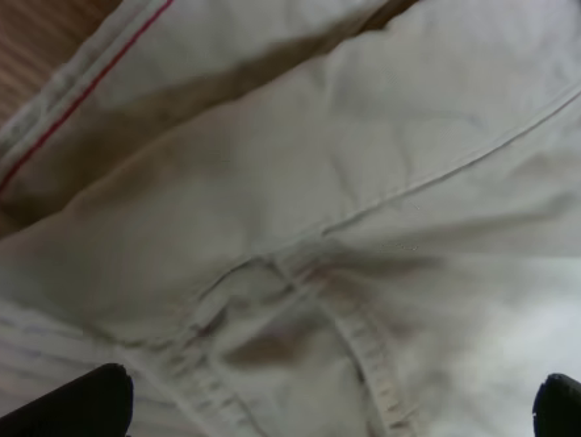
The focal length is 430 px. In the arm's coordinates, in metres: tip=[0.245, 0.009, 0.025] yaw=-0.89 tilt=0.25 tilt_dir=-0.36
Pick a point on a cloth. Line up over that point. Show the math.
Cloth: pixel (366, 224)
Going straight down, the gripper lands at: (310, 320)
Offset right in the picture ≈ 0.015 m
Offset up in the picture ≈ 0.029 m
Picture right, in the arm's axes = (cos(yaw), sin(yaw)) = (cos(-0.89), sin(-0.89)) = (0.629, -0.777)
Picture up, in the arm's axes = (-sin(yaw), cos(yaw)) = (0.777, 0.629)
Move = offset right × picture right + offset up × picture up = 0.015 × (0.629, -0.777) + 0.029 × (0.777, 0.629) = (0.032, 0.007) m
Goal = tip + move = (0.245, 0.009) + (0.032, 0.007) = (0.277, 0.016) m
Distance to move = √(0.032² + 0.007²) = 0.033 m
Lined up before the move (within 0.02 m)? 0.033 ≥ 0.02, so no
